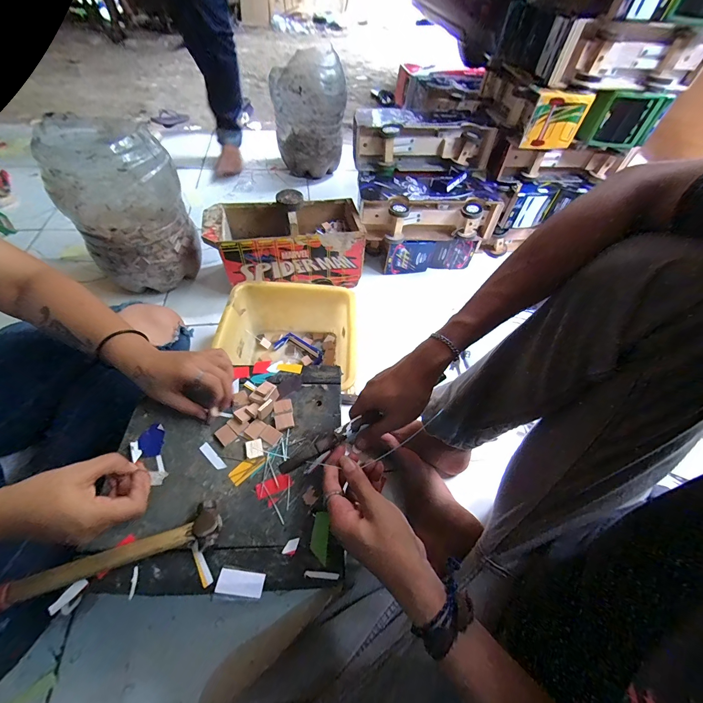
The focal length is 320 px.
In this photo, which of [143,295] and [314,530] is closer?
[314,530]

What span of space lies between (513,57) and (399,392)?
96.7 cm

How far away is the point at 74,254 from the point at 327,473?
3.148ft

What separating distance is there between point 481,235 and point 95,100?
241.1 centimetres

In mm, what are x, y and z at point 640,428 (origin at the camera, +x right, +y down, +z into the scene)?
(274, 73, 300)

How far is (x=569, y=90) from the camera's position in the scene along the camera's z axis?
705 millimetres

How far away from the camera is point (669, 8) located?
62.4cm

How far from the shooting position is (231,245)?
2.326 feet

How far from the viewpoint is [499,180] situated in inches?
36.00

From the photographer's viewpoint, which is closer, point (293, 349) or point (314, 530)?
point (314, 530)

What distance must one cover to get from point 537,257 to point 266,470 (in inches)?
15.08

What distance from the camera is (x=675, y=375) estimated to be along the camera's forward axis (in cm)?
26.8

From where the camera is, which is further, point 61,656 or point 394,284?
point 394,284

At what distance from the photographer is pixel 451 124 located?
806mm

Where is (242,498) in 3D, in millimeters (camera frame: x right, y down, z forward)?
(-127, 172, 369)

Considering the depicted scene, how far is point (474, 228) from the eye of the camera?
2.765 ft

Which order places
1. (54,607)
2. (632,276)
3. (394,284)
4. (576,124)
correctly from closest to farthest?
(632,276) < (54,607) < (576,124) < (394,284)

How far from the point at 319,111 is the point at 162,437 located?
1090 millimetres

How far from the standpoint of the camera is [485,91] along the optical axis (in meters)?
0.883

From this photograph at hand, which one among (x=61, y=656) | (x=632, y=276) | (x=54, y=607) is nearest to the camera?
(x=632, y=276)

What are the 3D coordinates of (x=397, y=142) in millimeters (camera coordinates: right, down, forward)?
(121, -547, 828)

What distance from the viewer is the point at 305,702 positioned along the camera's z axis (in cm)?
33.6

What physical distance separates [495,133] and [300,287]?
0.651m
